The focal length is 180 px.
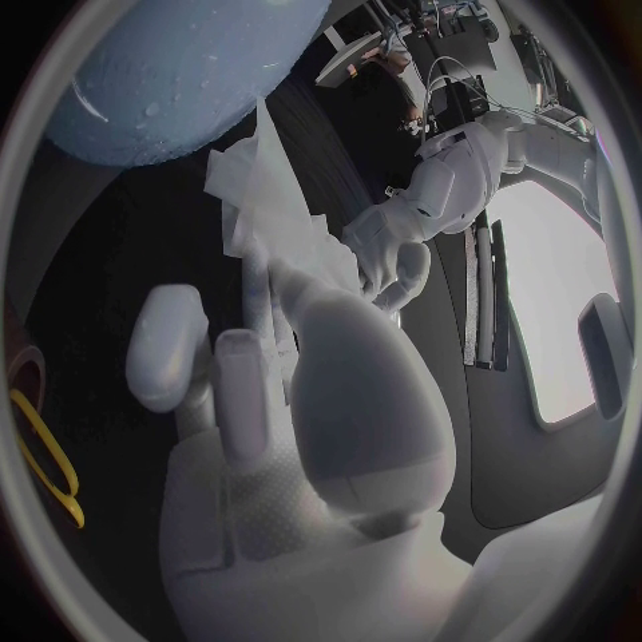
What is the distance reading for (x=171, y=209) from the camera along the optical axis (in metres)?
0.418

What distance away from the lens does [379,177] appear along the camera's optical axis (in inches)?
92.40

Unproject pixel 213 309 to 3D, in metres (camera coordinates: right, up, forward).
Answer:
(-0.321, 0.027, 0.510)

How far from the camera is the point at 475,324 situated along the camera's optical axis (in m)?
0.399

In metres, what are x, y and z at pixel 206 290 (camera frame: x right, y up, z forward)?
(-0.339, 0.073, 0.497)

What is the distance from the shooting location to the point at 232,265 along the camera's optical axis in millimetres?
583

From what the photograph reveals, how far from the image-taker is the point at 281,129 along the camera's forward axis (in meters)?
1.073

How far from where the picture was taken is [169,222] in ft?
1.346

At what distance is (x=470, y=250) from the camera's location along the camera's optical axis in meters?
0.428

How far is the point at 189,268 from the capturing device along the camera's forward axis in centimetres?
45.7

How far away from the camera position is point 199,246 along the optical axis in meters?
0.491
